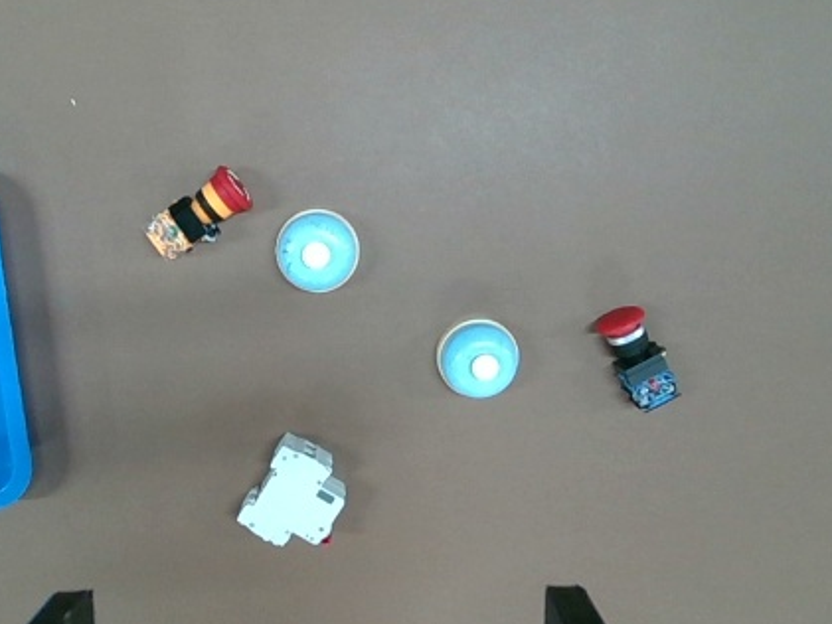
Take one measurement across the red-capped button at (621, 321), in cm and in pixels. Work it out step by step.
Physical span ≈ 3.7 cm
Endpoints: (598, 329), (645, 314)
Span in pixels = √((645 - 598)² + (329 - 314)²) = 49 px
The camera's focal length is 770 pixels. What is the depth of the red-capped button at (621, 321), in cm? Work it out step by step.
Distance from the camera = focal length × physical span / span in pixels = 770 × 3.7 / 49 = 58.1 cm
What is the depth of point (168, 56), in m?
0.57
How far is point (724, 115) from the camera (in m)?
0.58
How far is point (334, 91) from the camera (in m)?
0.58
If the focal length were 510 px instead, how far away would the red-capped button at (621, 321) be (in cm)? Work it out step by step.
Distance from the camera = focal length × physical span / span in pixels = 510 × 3.7 / 49 = 38.5 cm
